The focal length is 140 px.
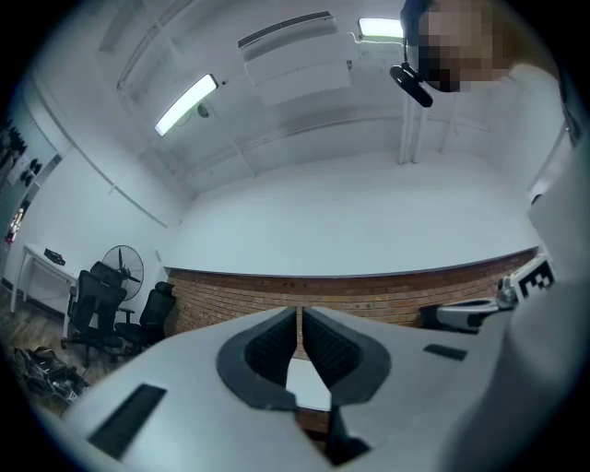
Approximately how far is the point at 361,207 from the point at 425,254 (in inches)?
27.43

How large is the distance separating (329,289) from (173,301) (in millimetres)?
2007

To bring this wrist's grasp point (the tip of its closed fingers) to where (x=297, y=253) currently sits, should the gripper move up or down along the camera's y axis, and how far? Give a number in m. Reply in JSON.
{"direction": "down", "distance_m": 0.102}

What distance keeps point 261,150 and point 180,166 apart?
6.166ft

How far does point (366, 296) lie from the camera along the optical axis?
986 mm

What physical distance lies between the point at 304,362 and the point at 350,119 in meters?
2.593

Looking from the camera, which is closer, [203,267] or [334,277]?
[334,277]

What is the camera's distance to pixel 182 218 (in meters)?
2.442

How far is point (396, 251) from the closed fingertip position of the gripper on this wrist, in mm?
1162

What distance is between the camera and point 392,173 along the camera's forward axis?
1.348 metres

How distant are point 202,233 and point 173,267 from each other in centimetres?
75.8

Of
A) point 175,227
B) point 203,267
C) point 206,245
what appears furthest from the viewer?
point 175,227

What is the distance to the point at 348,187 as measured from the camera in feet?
4.739

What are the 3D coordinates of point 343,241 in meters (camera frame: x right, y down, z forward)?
(0.406, 0.045, 1.155)

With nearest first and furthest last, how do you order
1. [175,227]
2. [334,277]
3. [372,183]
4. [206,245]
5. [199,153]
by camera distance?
[334,277], [372,183], [206,245], [199,153], [175,227]

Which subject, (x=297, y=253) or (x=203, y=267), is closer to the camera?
(x=297, y=253)

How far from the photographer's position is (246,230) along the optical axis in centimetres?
160.8

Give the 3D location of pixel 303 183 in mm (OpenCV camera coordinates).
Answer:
(99, -662, 1703)

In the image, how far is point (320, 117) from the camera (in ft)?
4.795

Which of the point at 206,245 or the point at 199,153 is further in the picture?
the point at 199,153

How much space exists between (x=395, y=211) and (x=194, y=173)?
3.261 meters

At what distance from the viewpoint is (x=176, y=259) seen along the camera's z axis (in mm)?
1842

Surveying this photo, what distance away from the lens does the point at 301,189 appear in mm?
1659

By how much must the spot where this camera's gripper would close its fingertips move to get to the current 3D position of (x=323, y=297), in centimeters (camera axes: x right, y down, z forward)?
(22.0, 46.4, 98.9)

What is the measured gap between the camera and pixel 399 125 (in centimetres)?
125.1

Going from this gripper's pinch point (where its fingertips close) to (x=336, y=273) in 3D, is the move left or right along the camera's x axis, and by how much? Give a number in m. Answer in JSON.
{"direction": "right", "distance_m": 0.304}

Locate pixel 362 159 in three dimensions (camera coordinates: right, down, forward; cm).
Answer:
(89.5, -103.3, 162.3)
